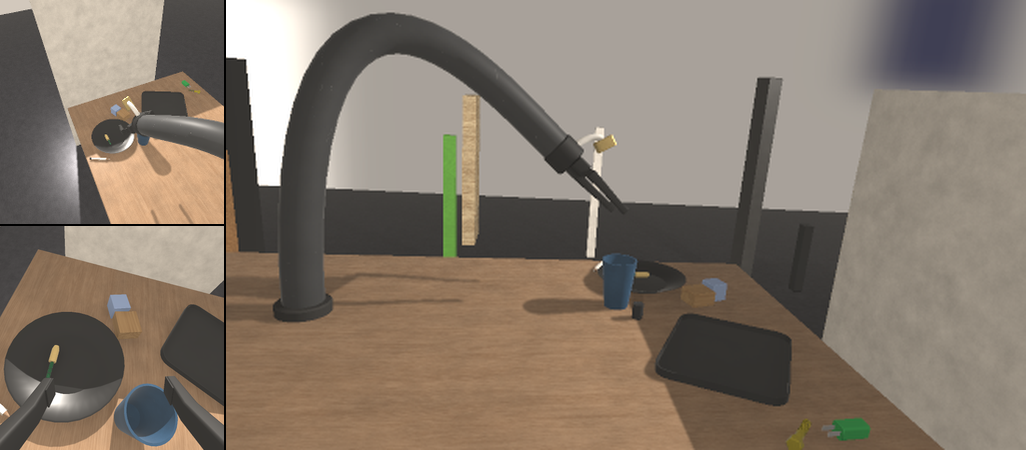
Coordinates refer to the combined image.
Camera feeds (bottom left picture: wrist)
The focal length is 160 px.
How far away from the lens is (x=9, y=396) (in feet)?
0.859

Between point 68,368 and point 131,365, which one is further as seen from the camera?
point 131,365

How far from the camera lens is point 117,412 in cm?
25.2

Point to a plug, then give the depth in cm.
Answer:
(53, 359), 28.8 cm

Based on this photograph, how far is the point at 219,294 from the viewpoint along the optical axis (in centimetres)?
187.1

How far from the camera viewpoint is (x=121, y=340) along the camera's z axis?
359mm

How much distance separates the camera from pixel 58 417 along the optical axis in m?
0.245

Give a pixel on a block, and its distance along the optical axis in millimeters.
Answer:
[126, 325], 344 millimeters

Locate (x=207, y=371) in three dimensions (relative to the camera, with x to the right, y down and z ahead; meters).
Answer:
(0.214, 0.076, 0.366)

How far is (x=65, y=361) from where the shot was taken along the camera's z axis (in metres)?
0.305

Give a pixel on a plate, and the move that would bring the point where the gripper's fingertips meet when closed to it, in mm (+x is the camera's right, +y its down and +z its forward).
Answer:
(74,368), offset (-67, 21, 180)

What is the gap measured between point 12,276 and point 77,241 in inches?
36.65

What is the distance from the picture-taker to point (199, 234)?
65.6cm

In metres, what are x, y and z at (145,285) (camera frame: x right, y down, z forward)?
(0.094, -0.148, 0.462)

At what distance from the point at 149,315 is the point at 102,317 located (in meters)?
0.120

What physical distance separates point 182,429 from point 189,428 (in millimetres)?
252

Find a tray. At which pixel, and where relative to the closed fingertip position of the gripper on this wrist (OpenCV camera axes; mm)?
(216, 361), offset (247, 19, 263)

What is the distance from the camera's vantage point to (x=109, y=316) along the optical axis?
15.07 inches

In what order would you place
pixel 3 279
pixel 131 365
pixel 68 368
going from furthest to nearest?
pixel 3 279, pixel 131 365, pixel 68 368

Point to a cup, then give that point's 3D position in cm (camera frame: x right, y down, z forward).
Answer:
[147,415], at (5.7, 12.7, 26.7)

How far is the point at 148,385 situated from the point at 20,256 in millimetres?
1742
